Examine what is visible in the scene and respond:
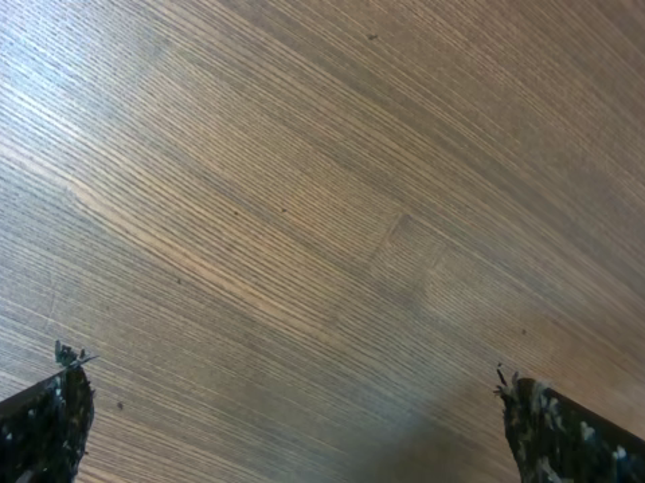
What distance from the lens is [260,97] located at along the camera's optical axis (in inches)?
9.51

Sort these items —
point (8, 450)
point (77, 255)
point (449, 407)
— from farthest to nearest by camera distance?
point (449, 407) > point (77, 255) > point (8, 450)

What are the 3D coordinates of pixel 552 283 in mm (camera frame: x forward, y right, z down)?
(306, 159, 29)

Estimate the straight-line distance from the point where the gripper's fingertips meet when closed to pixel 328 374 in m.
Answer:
0.180

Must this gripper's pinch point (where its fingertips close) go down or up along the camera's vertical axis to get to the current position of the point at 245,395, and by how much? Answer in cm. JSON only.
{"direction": "down", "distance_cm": 5.7}

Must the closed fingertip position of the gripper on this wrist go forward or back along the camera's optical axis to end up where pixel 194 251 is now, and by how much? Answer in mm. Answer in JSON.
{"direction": "forward", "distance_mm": 145}

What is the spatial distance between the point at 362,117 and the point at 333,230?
69mm

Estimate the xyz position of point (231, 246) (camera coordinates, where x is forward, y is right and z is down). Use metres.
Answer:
(0.245, -0.051, 0.003)

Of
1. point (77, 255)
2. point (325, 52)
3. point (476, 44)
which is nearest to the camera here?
point (77, 255)

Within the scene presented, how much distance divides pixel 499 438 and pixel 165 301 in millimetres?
245

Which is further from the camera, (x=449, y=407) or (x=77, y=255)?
(x=449, y=407)

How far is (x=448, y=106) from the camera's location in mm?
273

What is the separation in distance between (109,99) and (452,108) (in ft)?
0.650

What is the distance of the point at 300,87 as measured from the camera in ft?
0.811

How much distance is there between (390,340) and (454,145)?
12.9 cm

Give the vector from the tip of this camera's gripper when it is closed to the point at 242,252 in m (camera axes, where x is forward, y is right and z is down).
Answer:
(0.152, -0.041, -0.028)

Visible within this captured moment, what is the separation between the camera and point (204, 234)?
241 millimetres

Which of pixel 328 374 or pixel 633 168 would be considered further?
pixel 633 168

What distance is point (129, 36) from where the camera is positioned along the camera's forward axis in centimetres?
22.1

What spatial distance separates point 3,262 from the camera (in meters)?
0.215

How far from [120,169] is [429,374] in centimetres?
22.5

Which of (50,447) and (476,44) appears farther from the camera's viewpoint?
(476,44)

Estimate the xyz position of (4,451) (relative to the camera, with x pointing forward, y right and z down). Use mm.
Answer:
(67, -51, 34)

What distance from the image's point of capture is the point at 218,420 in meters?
0.253

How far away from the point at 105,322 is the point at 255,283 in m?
0.084

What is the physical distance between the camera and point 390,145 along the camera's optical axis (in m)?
0.265

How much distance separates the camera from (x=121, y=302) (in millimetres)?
232
